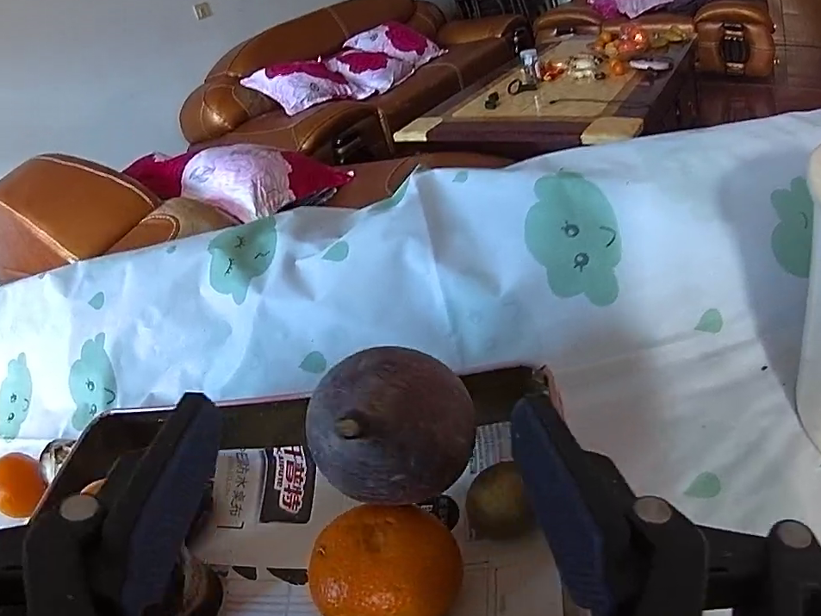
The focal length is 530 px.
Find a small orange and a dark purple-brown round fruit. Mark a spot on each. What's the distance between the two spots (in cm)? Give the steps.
Small orange: at (382, 566), depth: about 13.2 cm
Dark purple-brown round fruit: at (391, 418), depth: about 12.9 cm
Difference across the image: about 4.7 cm
Depth difference = 13.2 - 12.9 = 0.3 cm
Distance = sqrt(difference across the image^2 + depth difference^2) = sqrt(4.7^2 + 0.3^2) = 4.7 cm
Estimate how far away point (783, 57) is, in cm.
253.5
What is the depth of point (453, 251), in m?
0.247
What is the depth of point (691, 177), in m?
0.216
